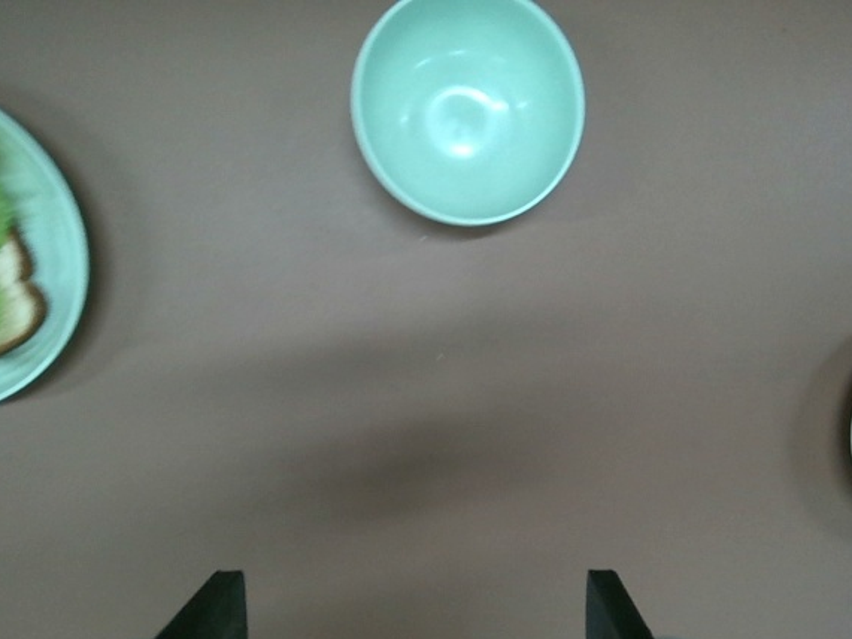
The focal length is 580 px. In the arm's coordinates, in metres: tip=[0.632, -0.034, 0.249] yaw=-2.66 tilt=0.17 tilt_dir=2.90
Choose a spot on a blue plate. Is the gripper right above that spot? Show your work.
Blue plate: at (17, 160)
Spot straight below the gripper: (394, 384)
Offset right in the picture ≈ -0.221 m
Offset up in the picture ≈ 0.151 m
Picture right, in the arm's axes = (cos(yaw), sin(yaw)) = (cos(-2.66), sin(-2.66)) = (-0.886, -0.463)
Picture up, in the arm's axes = (-sin(yaw), cos(yaw)) = (0.463, -0.886)
Move = offset right × picture right + offset up × picture up = -0.221 × (-0.886, -0.463) + 0.151 × (0.463, -0.886) = (0.266, -0.031) m
New position = tip + move = (0.632, -0.034) + (0.266, -0.031) = (0.898, -0.065) m
Distance to move = √(0.266² + (-0.031)²) = 0.268 m
Lined up (within 0.02 m)? 0.268 ≥ 0.02, so no
